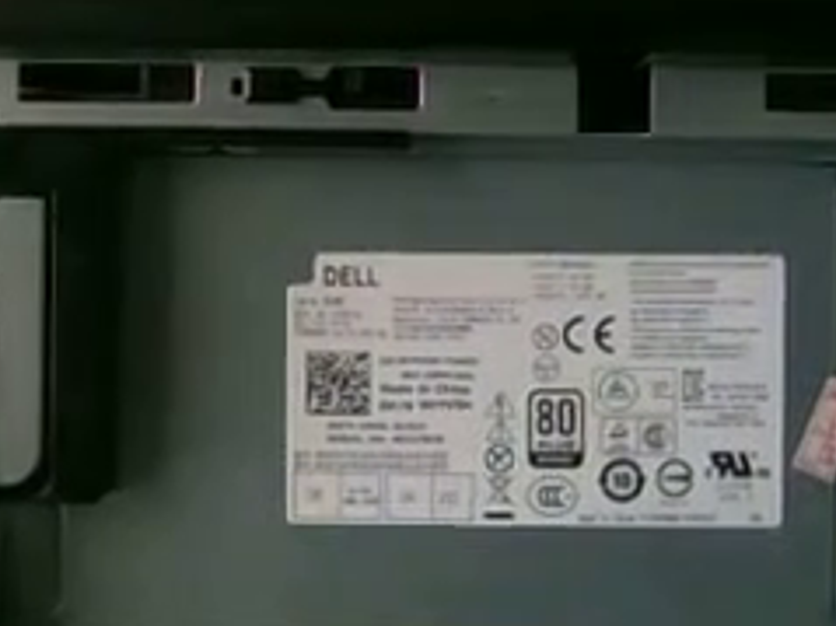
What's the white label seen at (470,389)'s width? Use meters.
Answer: around 0.042 m
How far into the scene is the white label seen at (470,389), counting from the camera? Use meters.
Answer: around 0.217 m
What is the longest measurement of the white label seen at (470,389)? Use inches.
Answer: around 3.0 in
